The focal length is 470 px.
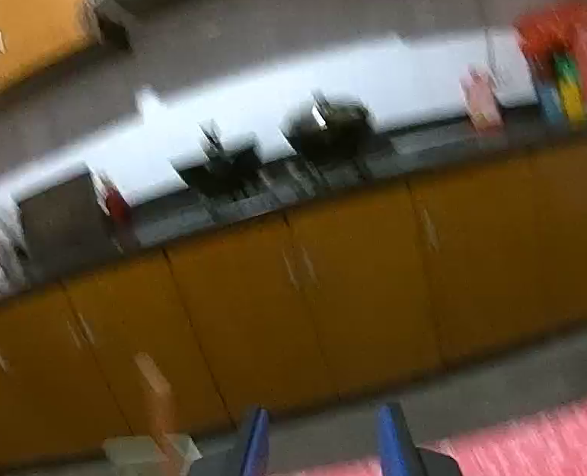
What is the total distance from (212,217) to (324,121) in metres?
0.499

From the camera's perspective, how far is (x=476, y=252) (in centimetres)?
141.5

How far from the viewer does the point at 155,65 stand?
1.833 metres

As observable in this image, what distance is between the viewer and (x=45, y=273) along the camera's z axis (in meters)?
1.485

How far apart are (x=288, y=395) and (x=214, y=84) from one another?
1.256 metres

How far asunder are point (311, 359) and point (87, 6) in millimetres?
1479

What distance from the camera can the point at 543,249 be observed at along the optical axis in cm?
141.4

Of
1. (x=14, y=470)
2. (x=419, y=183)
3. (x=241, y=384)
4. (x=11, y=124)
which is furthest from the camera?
(x=11, y=124)

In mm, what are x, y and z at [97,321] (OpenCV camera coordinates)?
(-654, 259, 1445)

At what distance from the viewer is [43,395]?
1507 millimetres

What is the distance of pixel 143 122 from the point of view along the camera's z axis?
1.880m

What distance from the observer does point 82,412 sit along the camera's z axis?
1.526 meters

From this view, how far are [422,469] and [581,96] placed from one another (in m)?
1.983

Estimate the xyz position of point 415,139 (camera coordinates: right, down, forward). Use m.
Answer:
(0.497, -0.419, 1.875)

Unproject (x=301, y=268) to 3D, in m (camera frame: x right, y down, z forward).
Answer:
(0.023, 0.091, 1.419)

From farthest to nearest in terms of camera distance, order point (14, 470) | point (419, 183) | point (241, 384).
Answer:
point (14, 470) > point (241, 384) > point (419, 183)

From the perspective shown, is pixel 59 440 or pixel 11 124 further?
pixel 11 124

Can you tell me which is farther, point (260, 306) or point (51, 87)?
point (51, 87)

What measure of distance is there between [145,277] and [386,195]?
0.779 m

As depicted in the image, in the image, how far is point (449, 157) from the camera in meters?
1.368

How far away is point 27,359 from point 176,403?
1.932 ft

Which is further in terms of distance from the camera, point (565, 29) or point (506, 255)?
point (565, 29)

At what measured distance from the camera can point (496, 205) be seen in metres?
1.381
